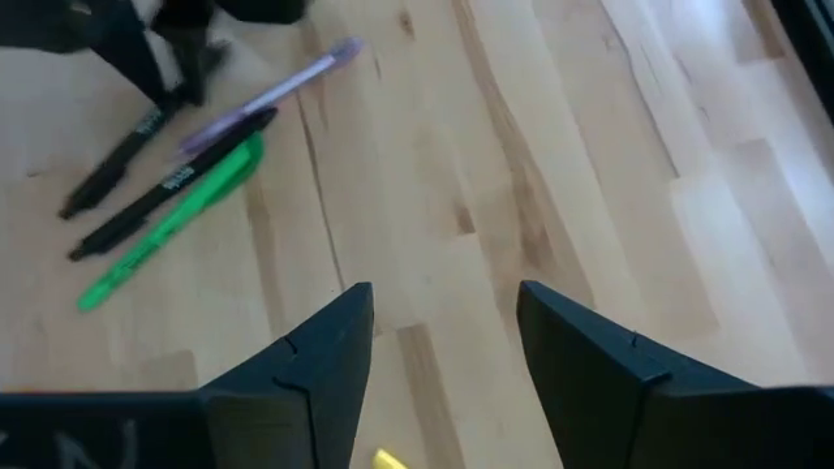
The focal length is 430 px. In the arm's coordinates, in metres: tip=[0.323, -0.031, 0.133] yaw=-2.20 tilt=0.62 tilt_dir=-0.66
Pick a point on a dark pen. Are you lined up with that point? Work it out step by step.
Dark pen: at (123, 226)
Where the gripper would land if lowered straight down: (428, 328)
Offset right in the image ≈ -0.176 m
Offset up in the image ≈ 0.057 m
Image right, in the arm's axes = (cos(yaw), sin(yaw)) = (cos(-2.20), sin(-2.20)) = (-0.589, -0.808)
Image up, in the arm's axes = (-sin(yaw), cos(yaw)) = (0.808, -0.589)
Move = offset right × image right + offset up × image up = -0.176 × (-0.589, -0.808) + 0.057 × (0.808, -0.589) = (0.150, 0.109) m
New position = tip + move = (0.323, -0.031) + (0.150, 0.109) = (0.473, 0.078) m
Length of the move = √(0.150² + 0.109²) = 0.185 m
Lined up (within 0.02 m)? 0.185 ≥ 0.02, so no
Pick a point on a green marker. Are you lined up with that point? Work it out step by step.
Green marker: at (236, 168)
Where the gripper would land if lowered straight down: (428, 328)
Offset right in the image ≈ -0.114 m
Offset up in the image ≈ 0.092 m
Image right, in the arm's axes = (cos(yaw), sin(yaw)) = (cos(-2.20), sin(-2.20)) = (-0.589, -0.808)
Image up, in the arm's axes = (-sin(yaw), cos(yaw)) = (0.808, -0.589)
Move = offset right × image right + offset up × image up = -0.114 × (-0.589, -0.808) + 0.092 × (0.808, -0.589) = (0.141, 0.038) m
New position = tip + move = (0.323, -0.031) + (0.141, 0.038) = (0.464, 0.007) m
Length of the move = √(0.141² + 0.038²) = 0.146 m
Lined up (within 0.02 m)? 0.146 ≥ 0.02, so no
